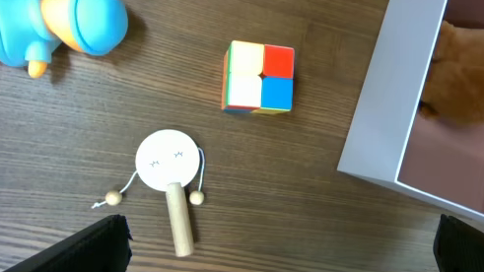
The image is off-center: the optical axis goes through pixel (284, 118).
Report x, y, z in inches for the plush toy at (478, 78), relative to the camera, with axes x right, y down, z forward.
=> 6.7, -1.4, 10.8
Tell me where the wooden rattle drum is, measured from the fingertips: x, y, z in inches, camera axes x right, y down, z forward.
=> -3.7, -0.1, 6.5
